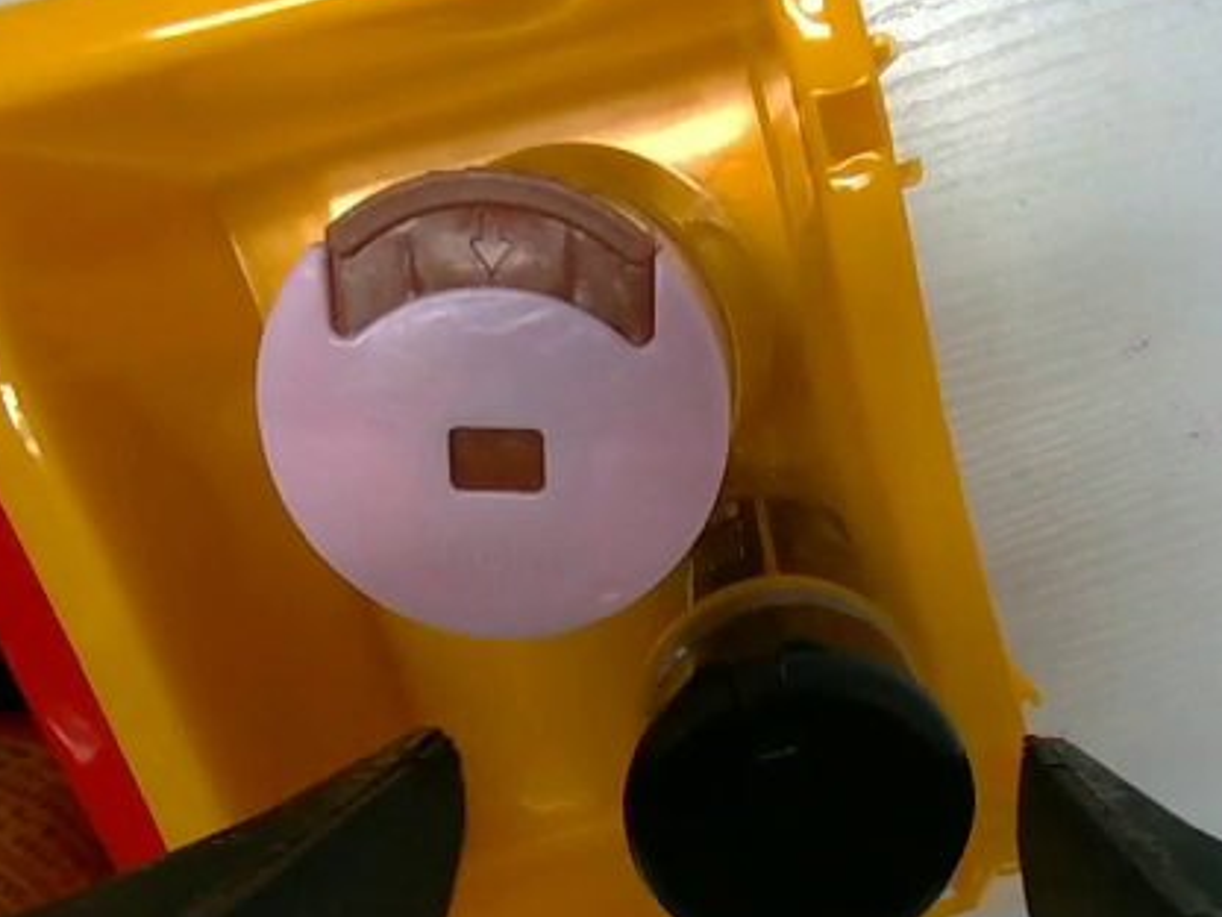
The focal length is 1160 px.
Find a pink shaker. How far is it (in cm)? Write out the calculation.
Pixel: (494, 389)
Opposite edges: (259, 404), (729, 404)
Apparent size = 729 - 259 = 470 px
Physical size ≈ 4.6 cm
Depth = focal length × physical size / apparent size = 1160 × 4.6 / 470 = 11.4 cm
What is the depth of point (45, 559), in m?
0.147
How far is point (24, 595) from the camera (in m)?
0.150
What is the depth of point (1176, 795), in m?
0.253
